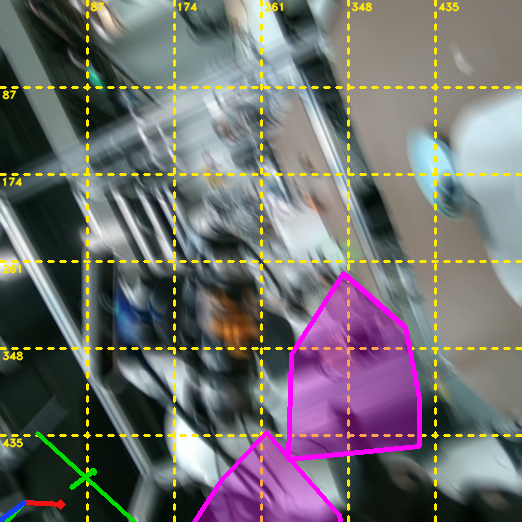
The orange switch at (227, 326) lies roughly 8 centimeters from the fingertips.
